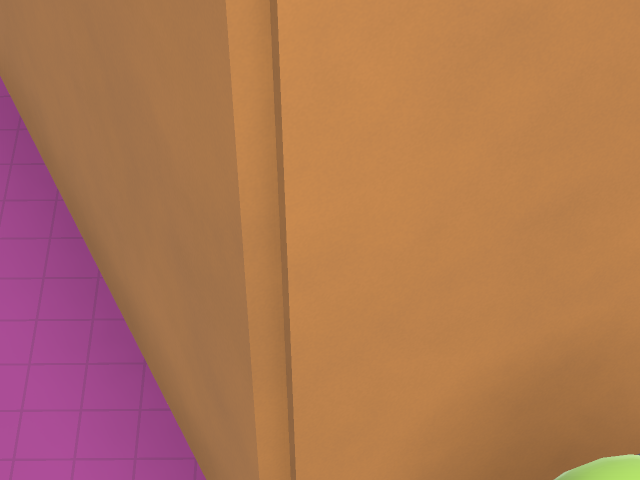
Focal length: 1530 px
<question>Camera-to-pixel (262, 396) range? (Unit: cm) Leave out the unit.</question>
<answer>36.4</answer>
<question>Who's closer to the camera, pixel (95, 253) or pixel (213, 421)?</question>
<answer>pixel (213, 421)</answer>
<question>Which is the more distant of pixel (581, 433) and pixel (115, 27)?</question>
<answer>pixel (581, 433)</answer>
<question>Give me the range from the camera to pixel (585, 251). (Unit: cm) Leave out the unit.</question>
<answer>37.7</answer>
